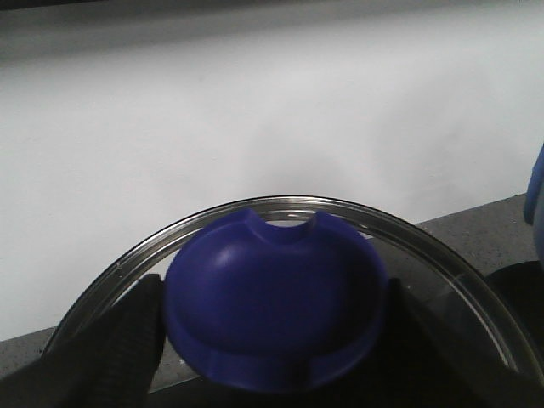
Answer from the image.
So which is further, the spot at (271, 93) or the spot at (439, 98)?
The spot at (439, 98)
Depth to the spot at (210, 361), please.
99 millimeters
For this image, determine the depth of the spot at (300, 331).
111 millimeters
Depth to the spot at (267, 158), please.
394 millimeters
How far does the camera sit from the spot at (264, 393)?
94 millimeters
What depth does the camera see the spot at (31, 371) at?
68 millimeters
